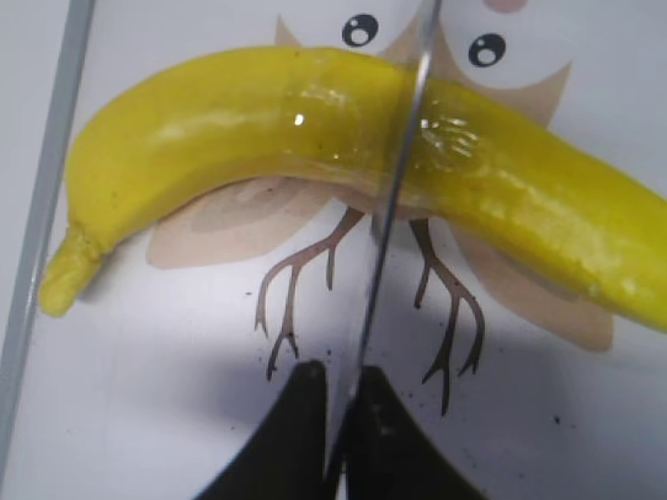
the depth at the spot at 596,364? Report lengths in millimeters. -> 172 millimeters.
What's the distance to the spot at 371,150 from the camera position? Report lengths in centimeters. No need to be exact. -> 14 centimeters.
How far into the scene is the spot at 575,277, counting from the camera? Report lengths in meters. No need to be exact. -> 0.14 meters.
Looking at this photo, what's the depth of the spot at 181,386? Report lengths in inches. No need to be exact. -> 7 inches.
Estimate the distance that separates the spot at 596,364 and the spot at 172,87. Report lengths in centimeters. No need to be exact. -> 14 centimeters.
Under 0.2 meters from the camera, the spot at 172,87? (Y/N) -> Y.
